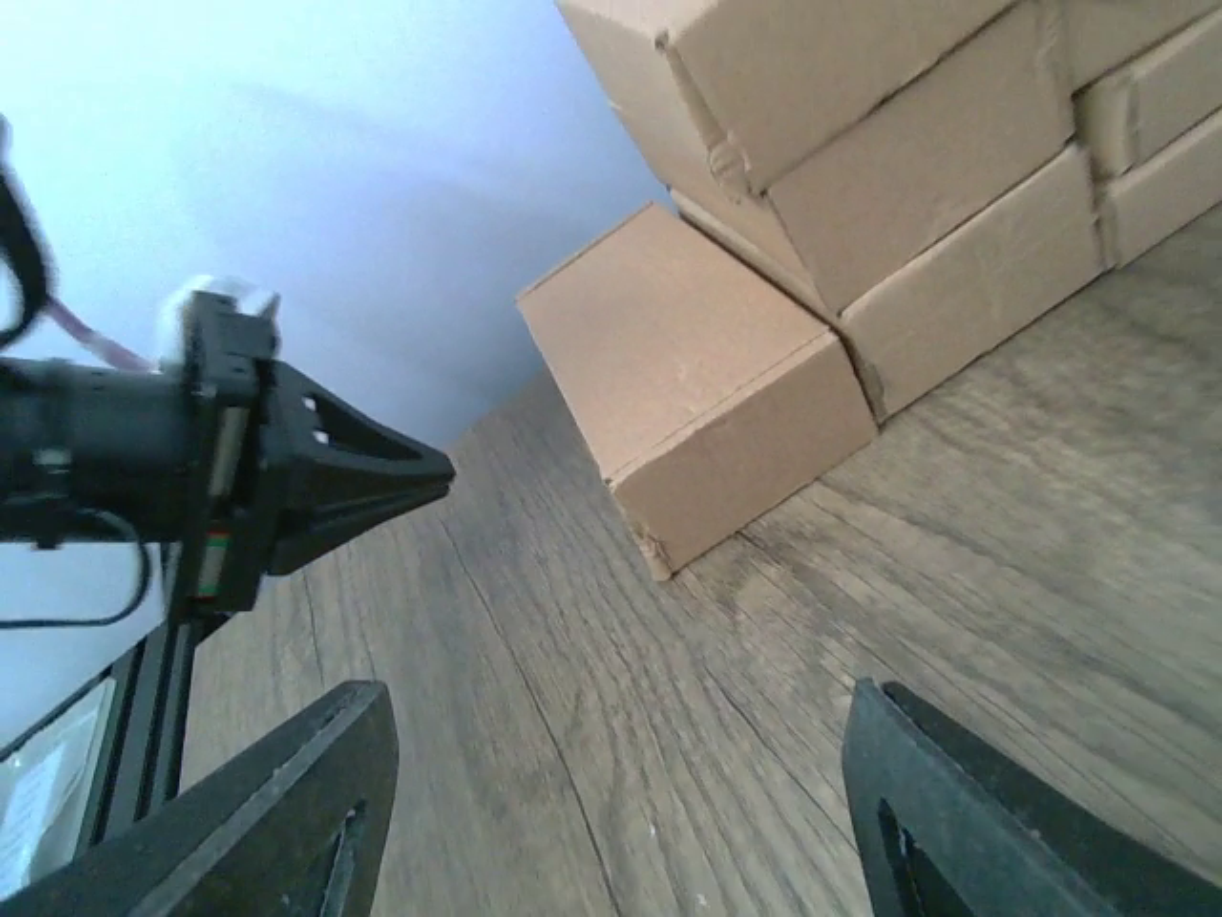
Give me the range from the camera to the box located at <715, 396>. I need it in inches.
Looks like 9.9 inches.

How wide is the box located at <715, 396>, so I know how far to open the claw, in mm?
About 89 millimetres across.

